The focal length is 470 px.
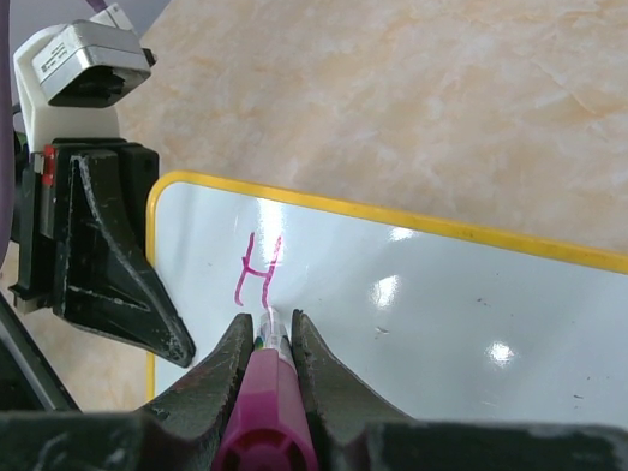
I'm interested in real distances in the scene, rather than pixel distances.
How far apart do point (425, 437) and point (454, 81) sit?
0.430 metres

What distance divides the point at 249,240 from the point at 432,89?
0.922 ft

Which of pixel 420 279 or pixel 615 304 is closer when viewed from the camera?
pixel 615 304

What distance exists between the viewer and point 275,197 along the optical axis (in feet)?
0.686

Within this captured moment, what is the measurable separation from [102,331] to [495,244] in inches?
8.33

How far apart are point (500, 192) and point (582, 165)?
5.8cm

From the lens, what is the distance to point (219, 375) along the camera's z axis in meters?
0.093

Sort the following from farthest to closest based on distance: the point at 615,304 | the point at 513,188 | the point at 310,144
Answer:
the point at 310,144 → the point at 513,188 → the point at 615,304

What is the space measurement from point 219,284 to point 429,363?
0.354ft

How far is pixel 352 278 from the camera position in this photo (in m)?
0.196

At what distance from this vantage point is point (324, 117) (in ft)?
1.523

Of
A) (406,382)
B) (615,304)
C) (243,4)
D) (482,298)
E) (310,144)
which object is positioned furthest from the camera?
(243,4)

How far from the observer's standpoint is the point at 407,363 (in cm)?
18.8

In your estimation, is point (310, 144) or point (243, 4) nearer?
point (310, 144)

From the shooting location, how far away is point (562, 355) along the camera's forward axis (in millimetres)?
158

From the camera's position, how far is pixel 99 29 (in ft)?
0.725

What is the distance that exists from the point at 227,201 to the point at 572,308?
0.147m

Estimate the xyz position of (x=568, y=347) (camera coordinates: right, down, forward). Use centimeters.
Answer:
(8.4, 3.7, 15.7)

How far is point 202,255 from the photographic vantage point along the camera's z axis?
23.5cm

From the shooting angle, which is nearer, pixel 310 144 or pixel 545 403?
pixel 545 403

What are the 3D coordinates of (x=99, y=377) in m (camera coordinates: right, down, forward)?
(-0.210, 0.139, 0.440)

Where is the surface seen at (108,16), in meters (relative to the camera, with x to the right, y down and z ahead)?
(-0.102, -0.109, 0.233)

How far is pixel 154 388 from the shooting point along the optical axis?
0.271 metres
